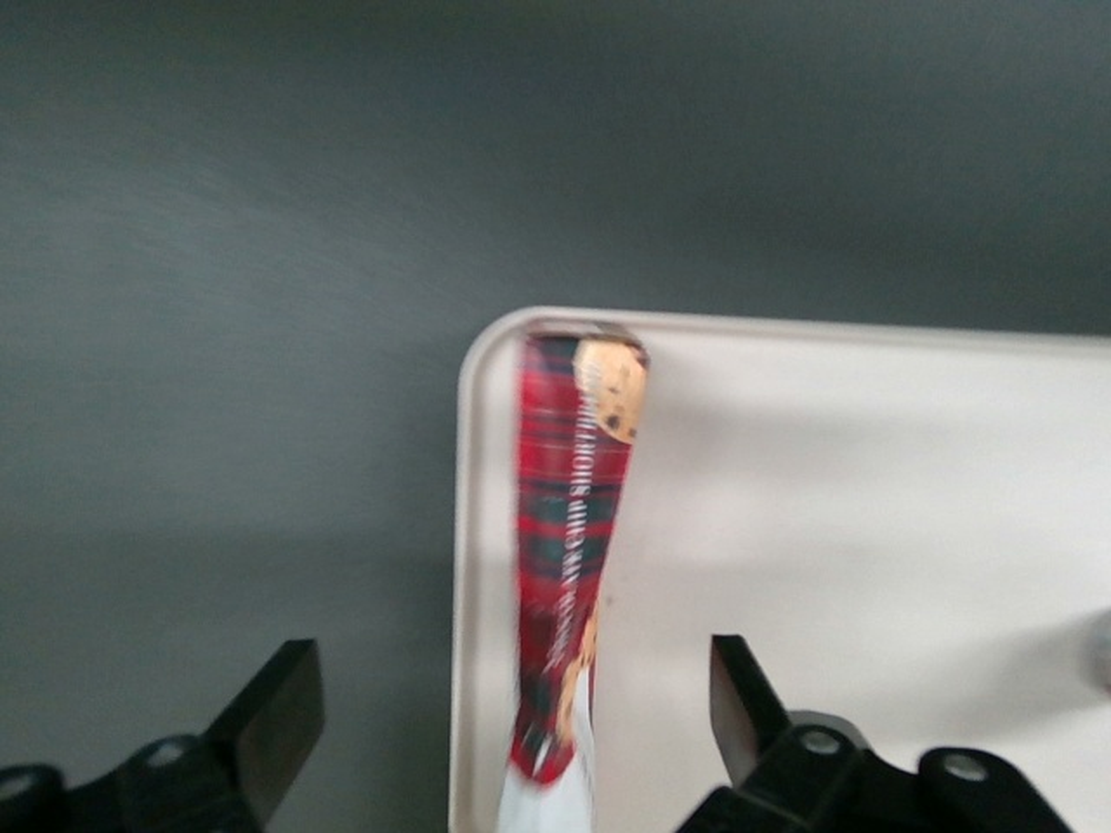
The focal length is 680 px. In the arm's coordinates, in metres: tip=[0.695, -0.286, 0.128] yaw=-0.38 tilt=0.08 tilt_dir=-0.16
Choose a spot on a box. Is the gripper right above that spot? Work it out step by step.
Box: pixel (573, 523)
Spot straight below the gripper: (506, 508)
Gap right in the picture ≈ 0.022 m
Gap up in the picture ≈ 0.013 m (as if seen from straight overhead; perspective puts the point's pixel below the landing spot)
Picture right, in the arm's axes = (cos(yaw), sin(yaw)) = (cos(-0.38), sin(-0.38)) = (0.929, -0.371)
Picture up, in the arm's axes = (-sin(yaw), cos(yaw)) = (0.371, 0.929)
Move = gap right × picture right + gap up × picture up = 0.022 × (0.929, -0.371) + 0.013 × (0.371, 0.929) = (0.025, 0.004) m
Target = tip + move = (0.695, -0.286) + (0.025, 0.004) = (0.720, -0.282) m
Length of the move = √(0.025² + 0.004²) = 0.025 m
Lined up (within 0.02 m)? 0.025 ≥ 0.02, so no
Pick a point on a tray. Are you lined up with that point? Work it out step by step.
Tray: pixel (834, 575)
Spot straight below the gripper: (506, 508)
Gap right in the picture ≈ 0.145 m
Gap up in the picture ≈ -0.037 m
Picture right, in the arm's axes = (cos(yaw), sin(yaw)) = (cos(-0.38), sin(-0.38)) = (0.929, -0.371)
Picture up, in the arm's axes = (-sin(yaw), cos(yaw)) = (0.371, 0.929)
Move = gap right × picture right + gap up × picture up = 0.145 × (0.929, -0.371) + (-0.037) × (0.371, 0.929) = (0.121, -0.088) m
Target = tip + move = (0.695, -0.286) + (0.121, -0.088) = (0.816, -0.374) m
Length of the move = √(0.121² + (-0.088)²) = 0.150 m
Lined up (within 0.02 m)? 0.150 ≥ 0.02, so no
